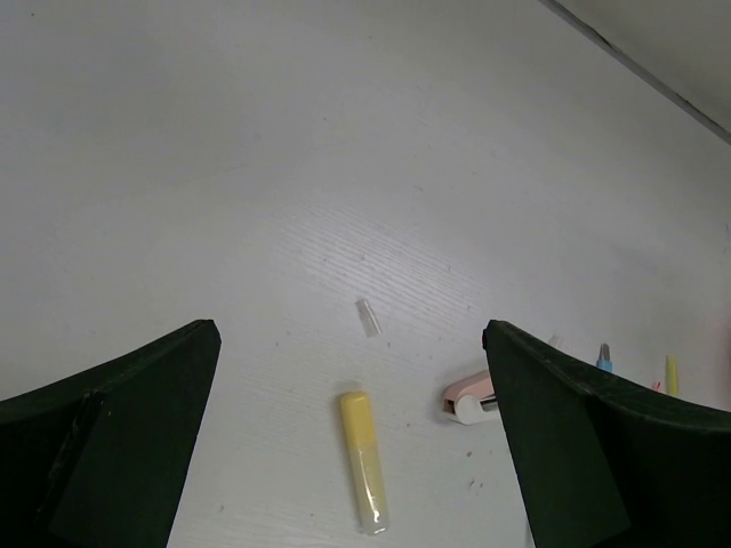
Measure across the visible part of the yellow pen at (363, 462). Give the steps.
Physical size ~ 2.3 cm
Opposite edges: (351, 465), (378, 460)
Apparent size = sqrt((378 - 351)**2 + (465 - 460)**2) = 27 px
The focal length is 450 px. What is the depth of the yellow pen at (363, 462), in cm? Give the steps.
Distance from the camera = focal length * physical size / apparent size = 450 * 2.3 / 27 = 38.3 cm
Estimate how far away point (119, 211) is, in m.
0.323
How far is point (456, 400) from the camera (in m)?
0.388
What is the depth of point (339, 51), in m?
0.399
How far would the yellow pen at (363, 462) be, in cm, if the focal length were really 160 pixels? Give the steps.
Distance from the camera = focal length * physical size / apparent size = 160 * 2.3 / 27 = 13.6 cm
